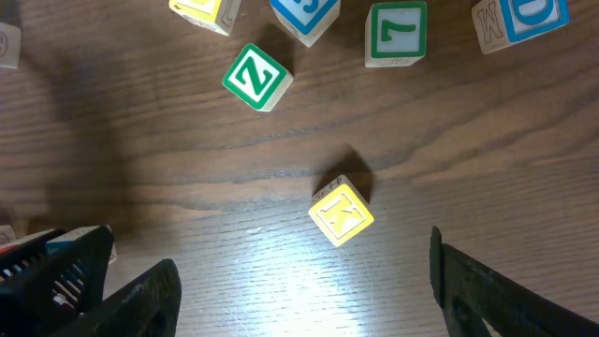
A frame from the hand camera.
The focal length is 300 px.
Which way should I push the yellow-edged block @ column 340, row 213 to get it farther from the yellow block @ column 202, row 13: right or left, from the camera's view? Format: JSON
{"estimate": "right"}
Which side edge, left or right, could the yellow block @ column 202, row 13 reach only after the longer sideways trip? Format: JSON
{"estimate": "right"}
